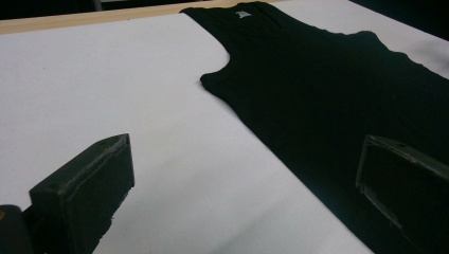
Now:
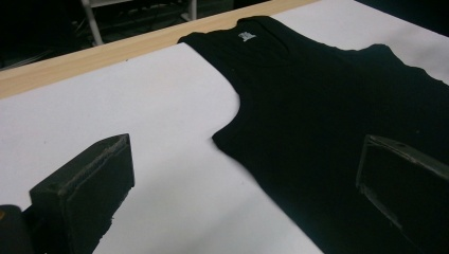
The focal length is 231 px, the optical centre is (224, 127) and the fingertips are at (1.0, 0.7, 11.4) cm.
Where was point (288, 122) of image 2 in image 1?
[273, 77]
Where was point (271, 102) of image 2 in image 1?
[259, 62]
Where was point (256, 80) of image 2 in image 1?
[247, 45]
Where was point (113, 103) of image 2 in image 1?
[111, 48]
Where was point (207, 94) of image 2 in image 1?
[200, 50]
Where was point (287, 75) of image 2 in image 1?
[277, 45]
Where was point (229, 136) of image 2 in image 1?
[216, 80]
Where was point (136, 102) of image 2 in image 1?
[132, 49]
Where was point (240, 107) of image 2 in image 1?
[230, 63]
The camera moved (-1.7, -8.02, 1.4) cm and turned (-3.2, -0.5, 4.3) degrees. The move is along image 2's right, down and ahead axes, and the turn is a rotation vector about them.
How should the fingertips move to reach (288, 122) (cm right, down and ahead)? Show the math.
Match in image 1: (273, 77)
Lens distortion: small
Without the rotation = (273, 77) rotated by (3.2, 0.5, -4.3) degrees = (271, 60)
Parallax in y = 60 - 122 = -62 px
Pixels from centre = 60 - 127 = -67 px
Depth = (focal length · move down - pixels from centre · move ahead) / parallax = (231 · (-8.02) - (-67) · 1.4) / (-62) = (-1852.62 - (-93.8)) / (-62) = -1758.82 / (-62) = 28.4 cm
Right of the camera = (x - centre x) · depth / focal length = (288 - 224) · 28.4 / 231 = 7.9 cm
Down from the camera = (y - centre y) · depth / focal length = (122 - 127) · 28.4 / 231 = -0.6 cm
From the fingertips = (right, down, depth) - fingertips = (7.9, -0.6, 28.4) - (1.0, 0.7, 11.4) = (6.9, -1.3, 17.0) cm
If I closed now, would that point be between the fingertips? no
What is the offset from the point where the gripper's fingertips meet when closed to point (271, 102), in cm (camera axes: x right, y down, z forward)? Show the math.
Match in image 1: (259, 62)
Lens distortion: small
Without the rotation = (259, 62) rotated by (3.2, 0.5, -4.3) degrees = (256, 45)
Parallax in y = 45 - 102 = -57 px
Pixels from centre = 45 - 127 = -82 px
Depth = (focal length · move down - pixels from centre · move ahead) / parallax = (231 · (-8.02) - (-82) · 1.4) / (-57) = (-1852.62 - (-114.8)) / (-57) = -1737.82 / (-57) = 30.5 cm
Right of the camera = (x - centre x) · depth / focal length = (271 - 224) · 30.5 / 231 = 6.2 cm
Down from the camera = (y - centre y) · depth / focal length = (102 - 127) · 30.5 / 231 = -3.3 cm
From the fingertips = (right, down, depth) - fingertips = (6.2, -3.3, 30.5) - (1.0, 0.7, 11.4) = (5.2, -4.0, 19.1) cm
If I closed now, would that point be between the fingertips? no
